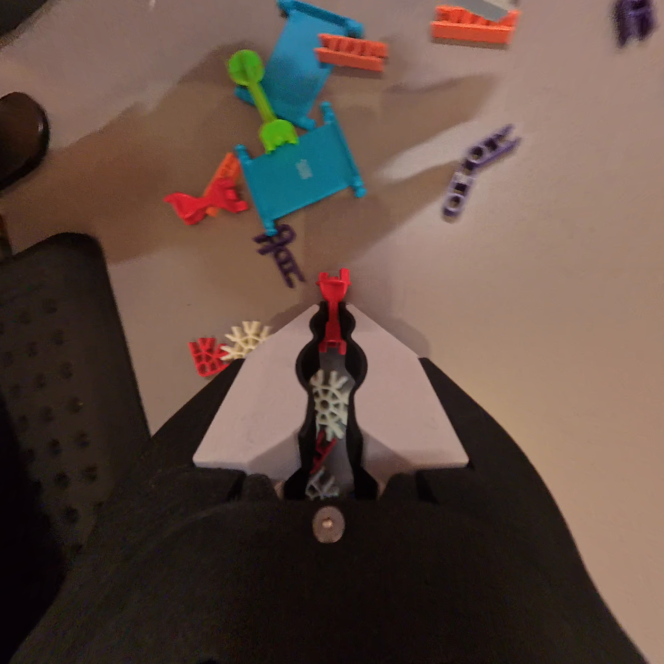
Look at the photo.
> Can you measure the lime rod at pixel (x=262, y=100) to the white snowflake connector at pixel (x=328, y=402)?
Approximately 171 millimeters.
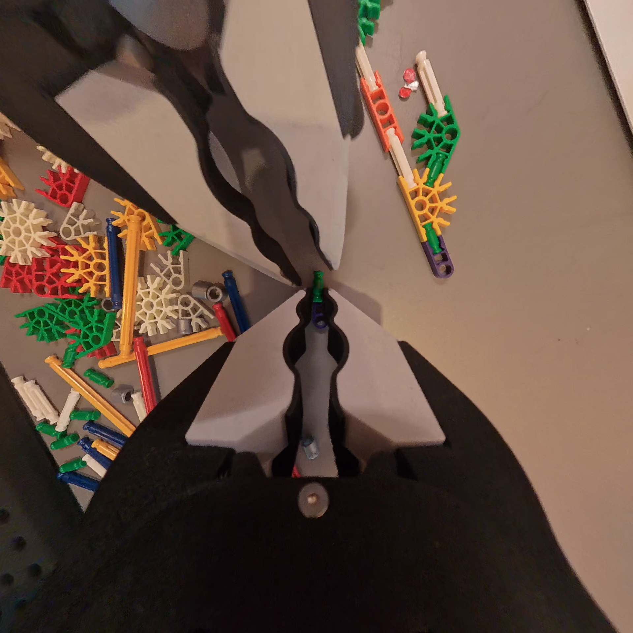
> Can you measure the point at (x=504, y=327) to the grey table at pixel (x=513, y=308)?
Approximately 12 millimeters.
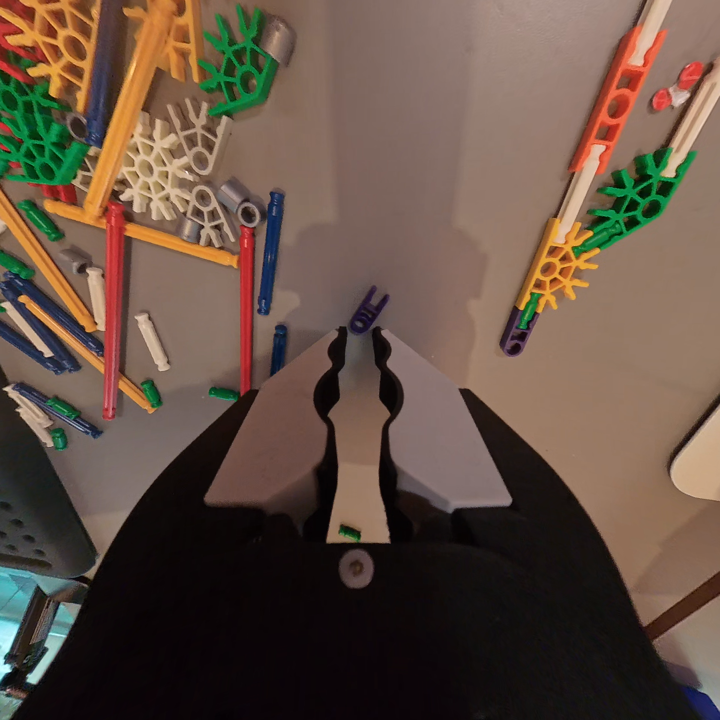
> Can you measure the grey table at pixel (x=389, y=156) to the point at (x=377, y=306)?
Approximately 61 millimeters.
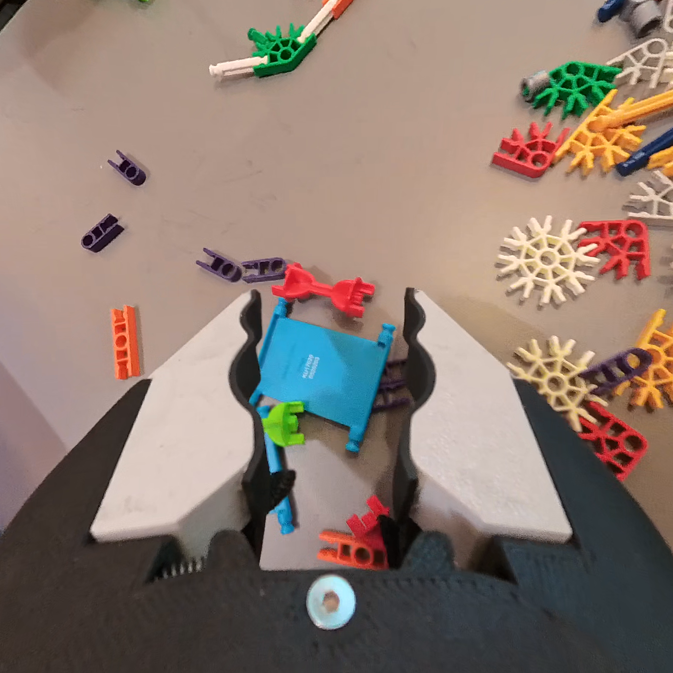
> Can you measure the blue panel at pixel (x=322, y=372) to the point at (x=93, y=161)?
Approximately 193 millimeters.
